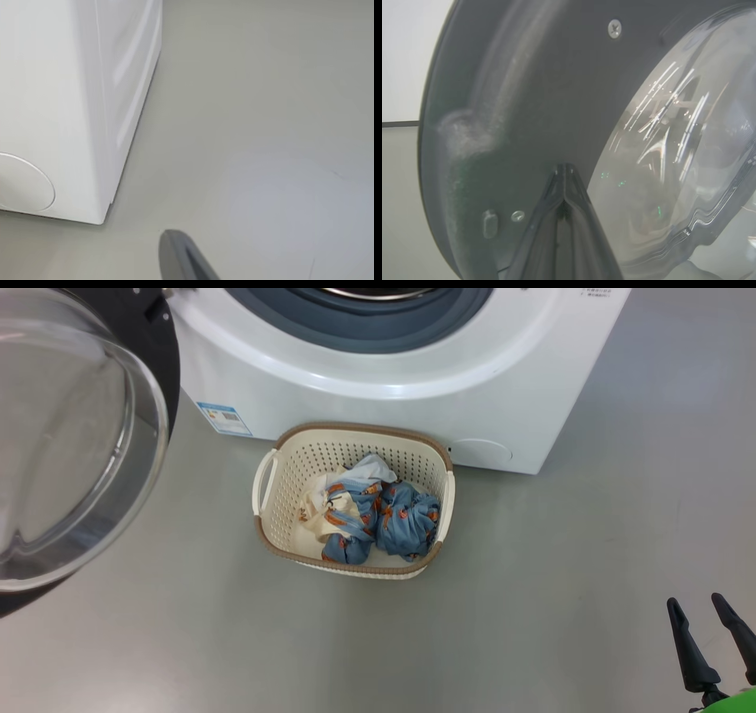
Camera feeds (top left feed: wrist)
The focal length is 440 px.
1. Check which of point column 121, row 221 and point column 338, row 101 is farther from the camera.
point column 338, row 101
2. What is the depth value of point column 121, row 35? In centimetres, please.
47.8 centimeters
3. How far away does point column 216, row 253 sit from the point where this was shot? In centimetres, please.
51.3 centimeters
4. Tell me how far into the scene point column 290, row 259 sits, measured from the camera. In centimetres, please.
51.5 centimeters
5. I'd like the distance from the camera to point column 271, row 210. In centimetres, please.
56.5 centimeters
